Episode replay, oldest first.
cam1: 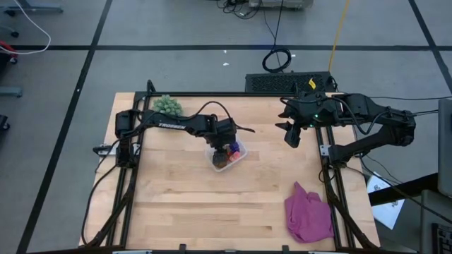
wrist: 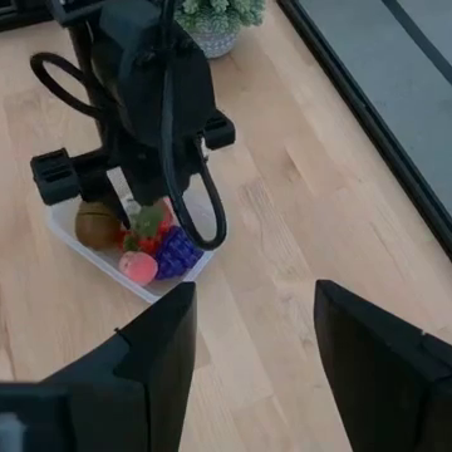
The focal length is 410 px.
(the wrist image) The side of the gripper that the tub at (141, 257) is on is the left.
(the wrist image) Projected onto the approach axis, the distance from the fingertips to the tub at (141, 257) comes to 280 millimetres.
